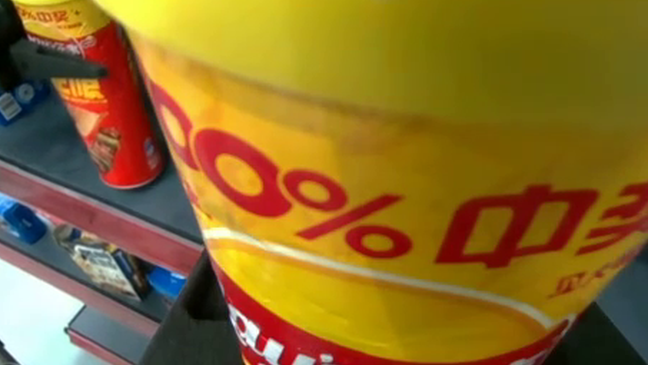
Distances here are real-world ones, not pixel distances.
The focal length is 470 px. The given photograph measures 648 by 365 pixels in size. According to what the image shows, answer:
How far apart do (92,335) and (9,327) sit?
41.3 cm

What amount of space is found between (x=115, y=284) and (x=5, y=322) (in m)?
1.02

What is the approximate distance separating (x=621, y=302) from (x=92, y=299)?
3.040 ft

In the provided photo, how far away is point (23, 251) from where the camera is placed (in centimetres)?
102.2

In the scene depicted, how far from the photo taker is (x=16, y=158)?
581mm

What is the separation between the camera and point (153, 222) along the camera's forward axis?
480 millimetres

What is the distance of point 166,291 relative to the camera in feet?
2.56

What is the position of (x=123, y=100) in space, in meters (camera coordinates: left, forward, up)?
(0.181, 0.429, 0.074)

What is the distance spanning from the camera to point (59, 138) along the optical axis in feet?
1.96

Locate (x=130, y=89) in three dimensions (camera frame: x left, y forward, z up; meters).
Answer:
(0.174, 0.429, 0.084)

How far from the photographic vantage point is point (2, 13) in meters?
0.38

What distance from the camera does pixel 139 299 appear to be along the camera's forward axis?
34.46 inches

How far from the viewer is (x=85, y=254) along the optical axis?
2.730ft

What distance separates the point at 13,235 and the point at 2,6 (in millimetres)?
850

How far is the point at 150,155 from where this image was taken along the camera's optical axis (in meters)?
0.49

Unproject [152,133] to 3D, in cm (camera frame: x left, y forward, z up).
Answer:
(17.4, 48.2, 4.9)
